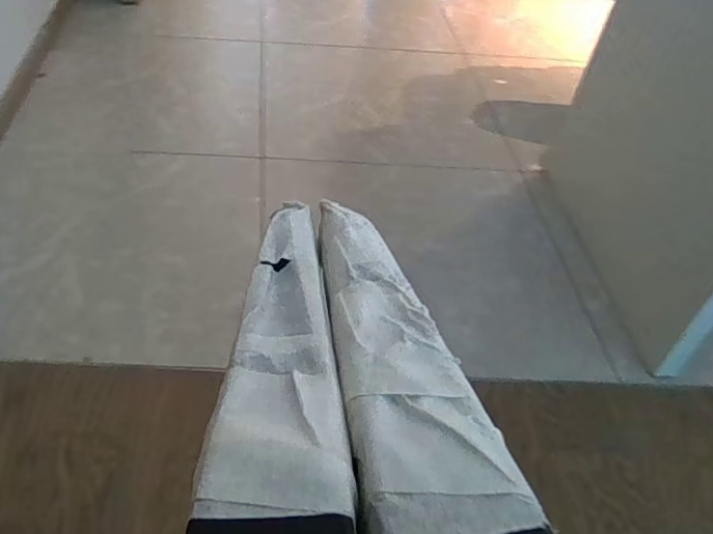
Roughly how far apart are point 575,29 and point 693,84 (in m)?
1.28

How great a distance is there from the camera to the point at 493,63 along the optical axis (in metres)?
2.04

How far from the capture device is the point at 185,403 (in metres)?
1.02

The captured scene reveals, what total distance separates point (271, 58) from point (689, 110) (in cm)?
111.3

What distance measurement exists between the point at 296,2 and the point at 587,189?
1.23 m

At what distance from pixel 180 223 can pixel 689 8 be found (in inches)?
37.64

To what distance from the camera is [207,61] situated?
5.997ft

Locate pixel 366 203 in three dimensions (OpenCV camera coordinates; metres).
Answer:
(0.016, -0.133, 1.427)

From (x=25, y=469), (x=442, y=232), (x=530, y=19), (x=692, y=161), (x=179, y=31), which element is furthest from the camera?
(x=530, y=19)

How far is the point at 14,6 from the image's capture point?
1.49 m

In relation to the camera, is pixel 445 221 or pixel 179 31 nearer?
pixel 445 221

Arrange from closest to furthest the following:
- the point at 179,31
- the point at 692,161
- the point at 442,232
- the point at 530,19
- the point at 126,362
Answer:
the point at 126,362 < the point at 692,161 < the point at 442,232 < the point at 179,31 < the point at 530,19

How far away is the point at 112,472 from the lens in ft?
3.00

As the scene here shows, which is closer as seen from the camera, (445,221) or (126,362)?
(126,362)

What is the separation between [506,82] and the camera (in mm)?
1964

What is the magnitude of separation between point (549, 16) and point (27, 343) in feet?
6.65

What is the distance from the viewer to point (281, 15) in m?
2.11

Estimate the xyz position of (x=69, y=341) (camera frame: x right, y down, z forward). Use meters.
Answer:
(-0.476, 0.124, 1.059)

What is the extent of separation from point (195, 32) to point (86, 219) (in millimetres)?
905

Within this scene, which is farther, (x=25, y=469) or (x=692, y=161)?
(x=692, y=161)

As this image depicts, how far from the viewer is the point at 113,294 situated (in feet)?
3.77

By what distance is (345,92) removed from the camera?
70.90 inches

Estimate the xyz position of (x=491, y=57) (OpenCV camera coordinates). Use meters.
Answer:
(0.392, -0.627, 2.080)
